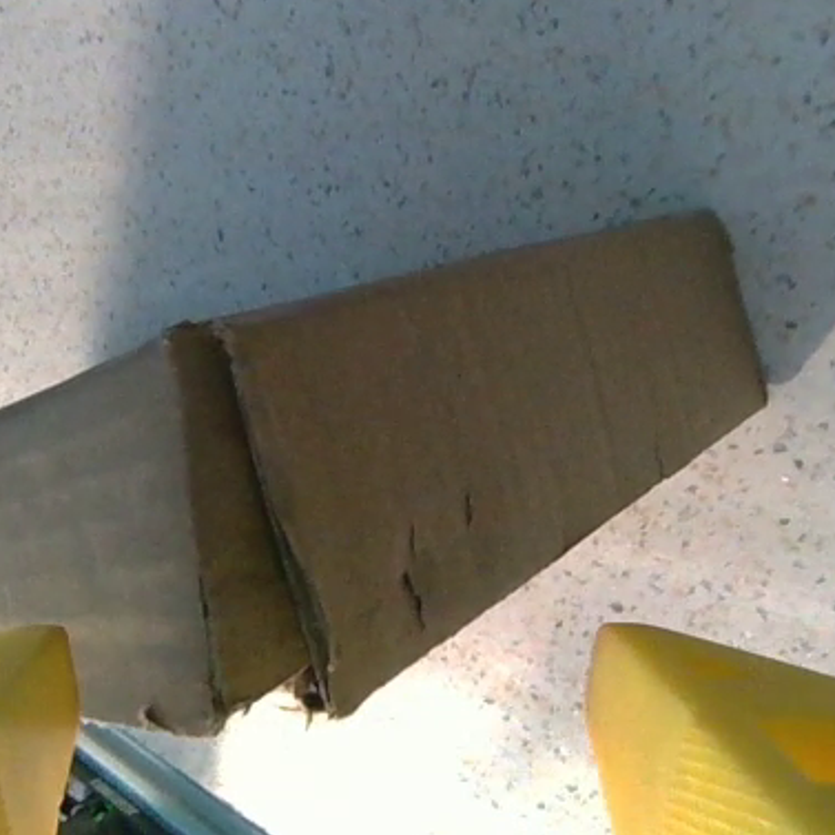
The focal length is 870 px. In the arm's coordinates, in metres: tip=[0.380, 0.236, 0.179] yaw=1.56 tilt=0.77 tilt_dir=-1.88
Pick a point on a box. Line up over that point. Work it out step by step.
Box: pixel (317, 481)
Spot straight below the gripper: (791, 358)
Gap right in the image ≈ -0.017 m
Gap up in the image ≈ 0.012 m, after correcting for the viewing angle (in raw pixels, the point is below the landing spot)
Image right, in the arm's axes = (cos(yaw), sin(yaw)) = (cos(1.56), sin(1.56)) = (0.011, 1.000)
Image up, in the arm's axes = (-sin(yaw), cos(yaw)) = (-1.000, 0.011)
Move = gap right × image right + gap up × image up = -0.017 × (0.011, 1.000) + 0.012 × (-1.000, 0.011) = (-0.012, -0.017) m
New position = tip + move = (0.380, 0.236) + (-0.012, -0.017) = (0.368, 0.219) m
Length of the move = √((-0.012)² + (-0.017)²) = 0.021 m
Already lined up (within 0.02 m)? 0.021 ≥ 0.02, so no
